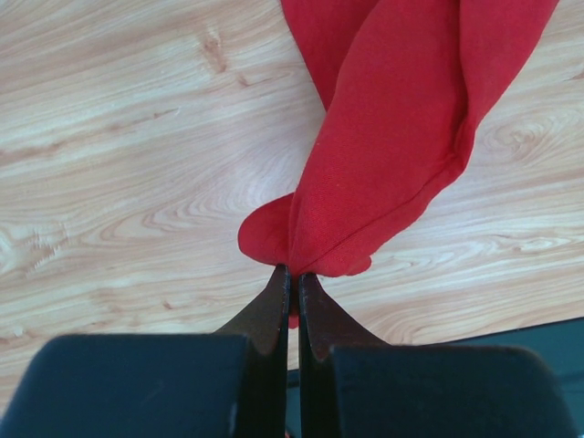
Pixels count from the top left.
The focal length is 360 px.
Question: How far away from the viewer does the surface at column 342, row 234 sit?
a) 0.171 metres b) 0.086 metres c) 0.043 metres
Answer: a)

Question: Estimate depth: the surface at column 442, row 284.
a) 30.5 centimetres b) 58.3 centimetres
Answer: a)

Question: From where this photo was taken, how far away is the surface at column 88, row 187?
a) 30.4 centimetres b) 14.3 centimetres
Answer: a)

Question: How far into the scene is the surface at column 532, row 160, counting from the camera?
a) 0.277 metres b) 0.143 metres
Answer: a)

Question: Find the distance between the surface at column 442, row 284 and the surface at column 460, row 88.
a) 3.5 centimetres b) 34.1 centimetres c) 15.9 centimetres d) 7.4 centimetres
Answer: c)

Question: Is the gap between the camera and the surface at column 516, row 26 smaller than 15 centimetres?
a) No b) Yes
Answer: a)

